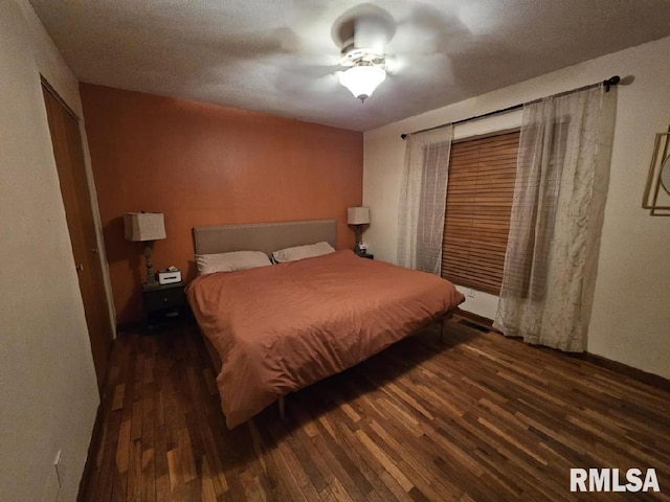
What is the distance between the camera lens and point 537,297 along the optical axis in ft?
8.16

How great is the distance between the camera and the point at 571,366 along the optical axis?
224 centimetres

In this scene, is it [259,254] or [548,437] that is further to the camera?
[259,254]

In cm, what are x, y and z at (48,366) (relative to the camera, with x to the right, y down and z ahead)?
(-119, 48, 112)

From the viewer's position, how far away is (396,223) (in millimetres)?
3906

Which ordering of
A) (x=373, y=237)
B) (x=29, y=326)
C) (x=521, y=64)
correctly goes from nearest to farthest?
1. (x=29, y=326)
2. (x=521, y=64)
3. (x=373, y=237)

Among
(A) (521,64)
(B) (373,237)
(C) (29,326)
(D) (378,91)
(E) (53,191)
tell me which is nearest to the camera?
(C) (29,326)

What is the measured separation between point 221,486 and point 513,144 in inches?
135

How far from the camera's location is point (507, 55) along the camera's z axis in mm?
2012

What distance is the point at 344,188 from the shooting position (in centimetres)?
418

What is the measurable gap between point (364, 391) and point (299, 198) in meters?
2.62

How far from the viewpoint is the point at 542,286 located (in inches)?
96.6

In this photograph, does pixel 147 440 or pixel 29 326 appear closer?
pixel 29 326

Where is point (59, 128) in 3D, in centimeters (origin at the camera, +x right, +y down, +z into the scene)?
(-183, -82, 180)

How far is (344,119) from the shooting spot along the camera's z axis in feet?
11.7

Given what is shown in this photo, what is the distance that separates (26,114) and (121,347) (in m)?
2.10

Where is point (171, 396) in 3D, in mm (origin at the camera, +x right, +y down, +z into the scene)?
(-1158, 1033, 1914)

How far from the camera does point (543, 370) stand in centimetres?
220

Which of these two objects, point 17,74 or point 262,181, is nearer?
point 17,74

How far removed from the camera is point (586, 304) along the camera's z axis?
229cm

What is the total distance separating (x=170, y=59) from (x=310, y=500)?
291cm

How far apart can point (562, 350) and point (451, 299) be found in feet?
3.43

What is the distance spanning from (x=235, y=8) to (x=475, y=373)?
294 cm
